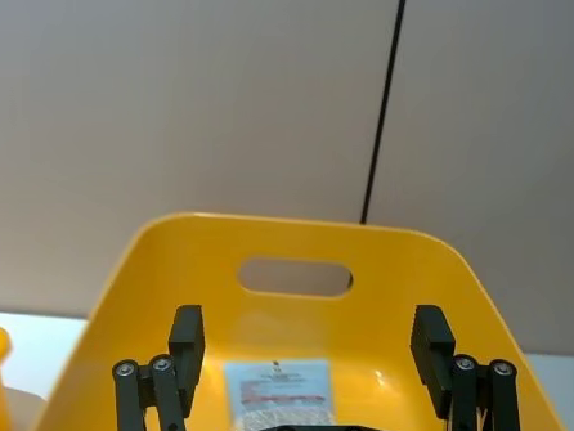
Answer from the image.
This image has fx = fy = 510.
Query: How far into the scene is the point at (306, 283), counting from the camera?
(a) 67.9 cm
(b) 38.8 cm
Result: (b)
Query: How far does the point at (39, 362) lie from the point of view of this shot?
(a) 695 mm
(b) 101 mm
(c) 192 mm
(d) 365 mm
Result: (d)
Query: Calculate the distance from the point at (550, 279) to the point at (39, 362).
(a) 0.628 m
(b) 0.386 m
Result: (b)
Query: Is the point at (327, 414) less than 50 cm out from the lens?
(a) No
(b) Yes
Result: (b)
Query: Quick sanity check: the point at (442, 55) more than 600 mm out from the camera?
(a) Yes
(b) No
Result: (b)
